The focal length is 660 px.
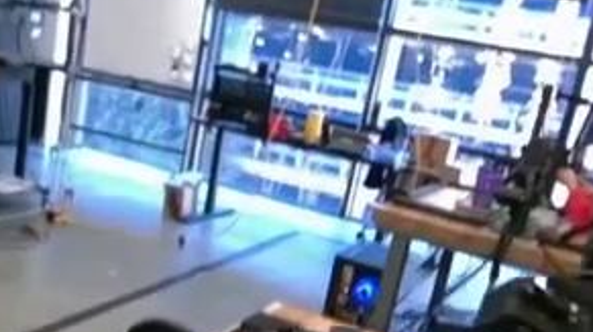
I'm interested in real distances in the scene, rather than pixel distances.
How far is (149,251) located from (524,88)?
9.506ft

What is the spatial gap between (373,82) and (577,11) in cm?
147.0

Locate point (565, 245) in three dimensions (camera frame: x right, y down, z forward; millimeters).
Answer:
(830, 250, 2072)

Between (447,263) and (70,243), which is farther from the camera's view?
(70,243)

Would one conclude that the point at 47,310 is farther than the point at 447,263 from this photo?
No

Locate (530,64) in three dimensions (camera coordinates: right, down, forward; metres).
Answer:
(1.663, -0.713, 4.910)

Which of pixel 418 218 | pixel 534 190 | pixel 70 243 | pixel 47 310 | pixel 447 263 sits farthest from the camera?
pixel 70 243

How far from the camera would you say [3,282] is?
126.33 inches

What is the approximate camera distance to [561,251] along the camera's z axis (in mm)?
2062

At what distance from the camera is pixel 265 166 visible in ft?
18.018

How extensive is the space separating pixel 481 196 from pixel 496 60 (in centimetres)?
263.7

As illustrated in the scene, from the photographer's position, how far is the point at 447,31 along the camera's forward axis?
16.540ft

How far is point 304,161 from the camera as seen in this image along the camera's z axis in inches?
212.79

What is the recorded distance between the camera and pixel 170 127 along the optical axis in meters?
5.541

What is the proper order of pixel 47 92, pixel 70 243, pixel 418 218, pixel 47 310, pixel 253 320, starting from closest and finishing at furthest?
1. pixel 253 320
2. pixel 418 218
3. pixel 47 310
4. pixel 70 243
5. pixel 47 92

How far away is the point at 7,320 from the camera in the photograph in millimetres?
2759

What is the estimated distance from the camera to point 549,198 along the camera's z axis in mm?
2278

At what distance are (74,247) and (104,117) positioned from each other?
1969 millimetres

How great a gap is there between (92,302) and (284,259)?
174.3 centimetres

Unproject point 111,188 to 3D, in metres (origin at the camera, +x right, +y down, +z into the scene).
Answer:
(-1.594, 0.195, 5.594)

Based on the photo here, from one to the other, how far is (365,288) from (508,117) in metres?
2.446

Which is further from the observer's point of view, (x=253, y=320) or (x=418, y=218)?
(x=418, y=218)

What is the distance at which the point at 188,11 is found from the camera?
17.914 ft
